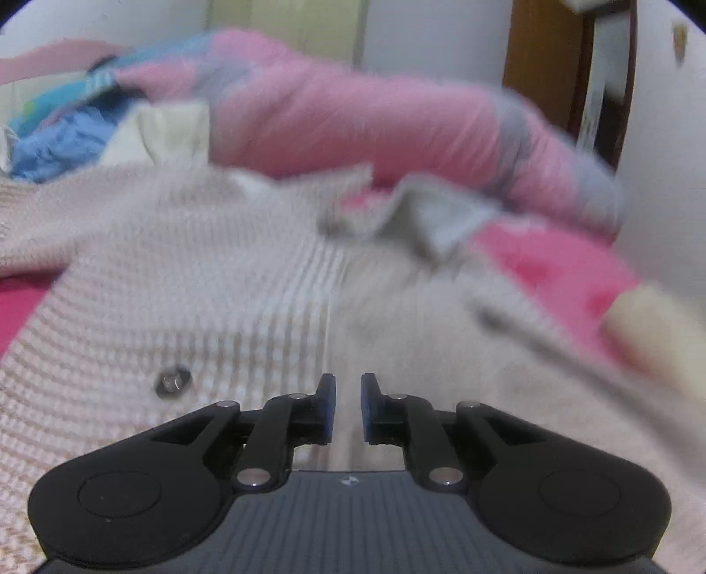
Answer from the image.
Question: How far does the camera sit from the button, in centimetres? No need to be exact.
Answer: 20 cm

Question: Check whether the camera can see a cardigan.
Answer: yep

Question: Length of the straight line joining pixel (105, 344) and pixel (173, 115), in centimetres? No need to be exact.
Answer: 42 cm

